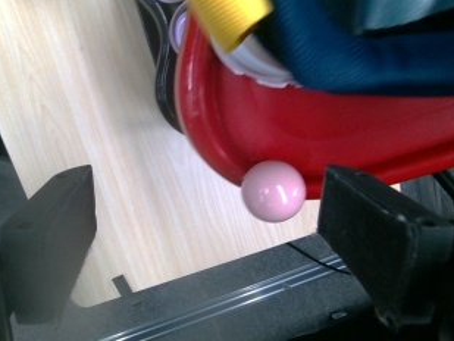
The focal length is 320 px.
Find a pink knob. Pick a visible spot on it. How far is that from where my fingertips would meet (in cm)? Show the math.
Where the fingertips would meet: pixel (205, 182), depth ≈ 11.2 cm
Pink knob: pixel (274, 191), depth ≈ 15.0 cm
Ahead = object depth - fingertip depth = 15.0 - 11.2 = 3.8 cm
Right of the fingertips ≈ 3.5 cm
Down from the fingertips ≈ 0.6 cm
Total distance = √(ahead² + right² + down²) = √(3.8² + 3.5² + 0.6²) = 5.2 cm
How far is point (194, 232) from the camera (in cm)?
53.2
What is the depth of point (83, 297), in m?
0.537
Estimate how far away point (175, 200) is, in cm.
51.5
